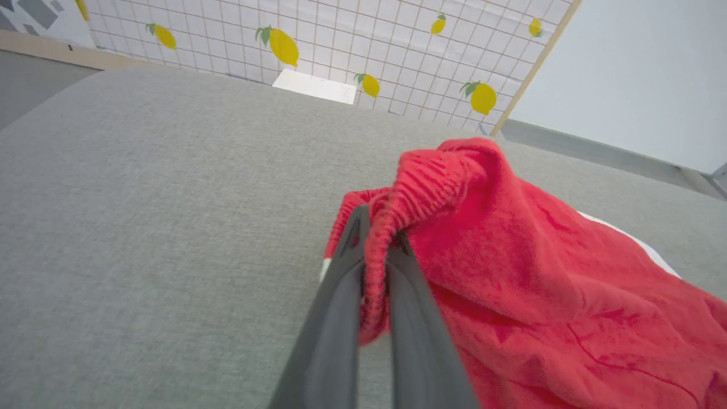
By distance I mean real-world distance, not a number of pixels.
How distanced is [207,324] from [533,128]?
1202 mm

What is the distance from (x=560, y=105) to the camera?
3.155 ft

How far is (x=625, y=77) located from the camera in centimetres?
86.6

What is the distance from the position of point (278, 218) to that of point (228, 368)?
0.318 feet

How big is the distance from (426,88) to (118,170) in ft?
2.483

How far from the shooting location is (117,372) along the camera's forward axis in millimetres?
131

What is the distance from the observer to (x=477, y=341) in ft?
0.475

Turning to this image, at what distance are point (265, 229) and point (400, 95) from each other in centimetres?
72.9

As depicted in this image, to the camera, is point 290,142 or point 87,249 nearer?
point 87,249

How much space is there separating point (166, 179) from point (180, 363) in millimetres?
136

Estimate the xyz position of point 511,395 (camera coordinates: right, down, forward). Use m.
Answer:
(0.078, 0.105, 0.140)

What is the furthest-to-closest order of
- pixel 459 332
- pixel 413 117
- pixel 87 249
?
pixel 413 117, pixel 87 249, pixel 459 332

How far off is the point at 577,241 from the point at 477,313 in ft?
0.423

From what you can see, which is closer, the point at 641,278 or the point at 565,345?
the point at 565,345

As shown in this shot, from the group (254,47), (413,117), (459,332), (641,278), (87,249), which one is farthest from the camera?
(413,117)

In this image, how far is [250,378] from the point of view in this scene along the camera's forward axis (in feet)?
0.460

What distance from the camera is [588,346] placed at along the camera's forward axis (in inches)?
6.23

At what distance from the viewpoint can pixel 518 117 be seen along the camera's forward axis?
1.010m

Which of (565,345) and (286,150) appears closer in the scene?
(565,345)

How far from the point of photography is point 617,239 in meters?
0.215

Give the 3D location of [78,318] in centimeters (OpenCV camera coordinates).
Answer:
(-15.4, 6.7, 14.2)

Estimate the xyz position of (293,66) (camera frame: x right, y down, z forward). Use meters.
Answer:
(-0.195, -0.368, 0.791)

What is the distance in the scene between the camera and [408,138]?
31.5cm
